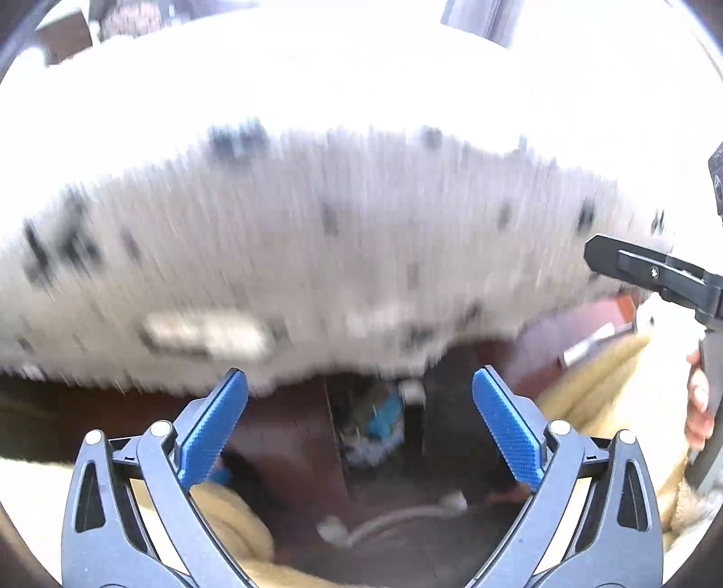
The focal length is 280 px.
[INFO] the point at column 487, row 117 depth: 13.3 cm
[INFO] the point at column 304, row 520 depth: 36.5 cm
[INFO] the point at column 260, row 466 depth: 41.9 cm
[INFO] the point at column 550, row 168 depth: 14.2 cm
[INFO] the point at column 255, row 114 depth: 10.3 cm
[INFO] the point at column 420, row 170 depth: 12.3 cm
